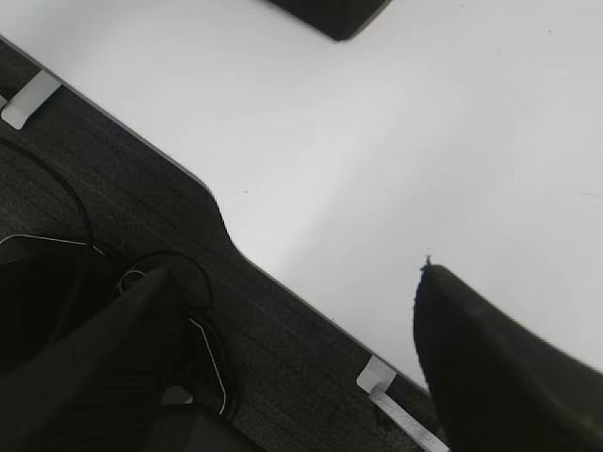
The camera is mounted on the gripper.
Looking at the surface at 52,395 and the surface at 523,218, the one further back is the surface at 523,218.
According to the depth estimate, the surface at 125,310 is 0.094 m from the camera.
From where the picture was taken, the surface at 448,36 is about 0.351 m away.
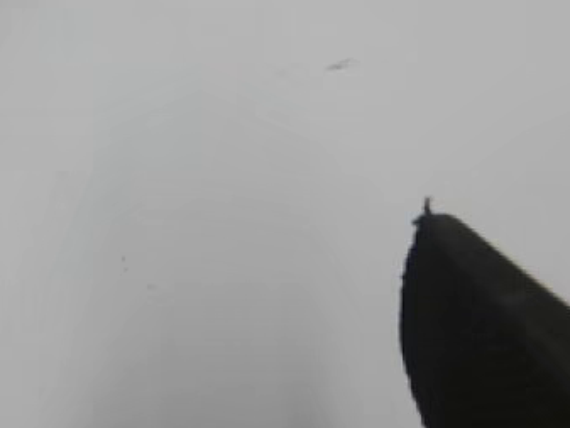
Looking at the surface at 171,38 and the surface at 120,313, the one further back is the surface at 171,38.
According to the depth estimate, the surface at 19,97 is 0.367 m from the camera.
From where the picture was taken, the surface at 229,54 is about 0.395 m away.
